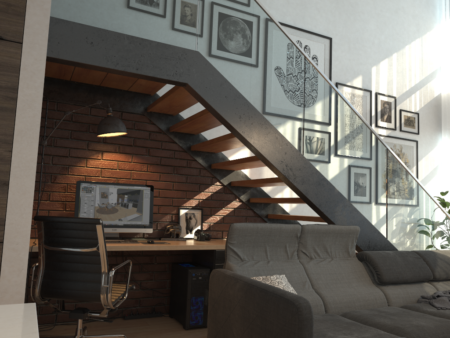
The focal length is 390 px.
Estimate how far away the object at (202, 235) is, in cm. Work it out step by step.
Edges: (194, 235), (211, 235)
True span ≈ 17.4 cm
Span in pixels = 211 - 194 = 17 px
Distance from the camera = focal length · true span / span in pixels = 390 · 17.4 / 17 = 399.2 cm
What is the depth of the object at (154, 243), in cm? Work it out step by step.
Edges: (140, 243), (170, 243)
True span ≈ 27.3 cm
Span in pixels = 170 - 140 = 30 px
Distance from the camera = focal length · true span / span in pixels = 390 · 27.3 / 30 = 354.9 cm
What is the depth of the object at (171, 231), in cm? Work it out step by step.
Edges: (160, 239), (185, 239)
True span ≈ 25.1 cm
Span in pixels = 185 - 160 = 25 px
Distance from the camera = focal length · true span / span in pixels = 390 · 25.1 / 25 = 391.6 cm
